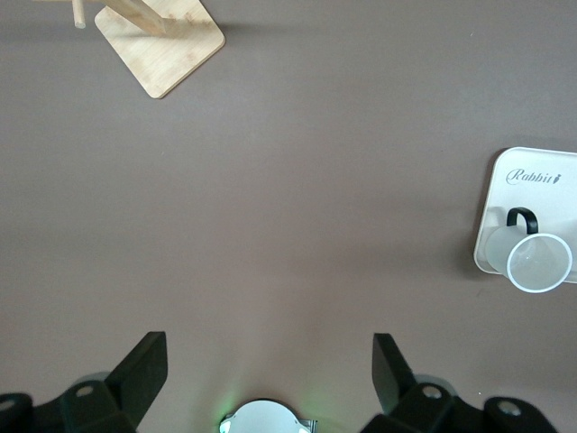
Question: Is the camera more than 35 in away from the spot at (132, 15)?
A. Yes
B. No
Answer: B

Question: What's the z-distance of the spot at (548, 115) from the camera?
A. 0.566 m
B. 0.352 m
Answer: A

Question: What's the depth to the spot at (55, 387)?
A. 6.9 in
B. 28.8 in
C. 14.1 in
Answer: B

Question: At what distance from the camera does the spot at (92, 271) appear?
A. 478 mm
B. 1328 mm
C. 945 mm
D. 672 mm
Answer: D

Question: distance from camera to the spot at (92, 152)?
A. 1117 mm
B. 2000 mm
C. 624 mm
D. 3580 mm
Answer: C

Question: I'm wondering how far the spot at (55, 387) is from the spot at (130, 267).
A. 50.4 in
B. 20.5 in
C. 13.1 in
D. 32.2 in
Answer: C

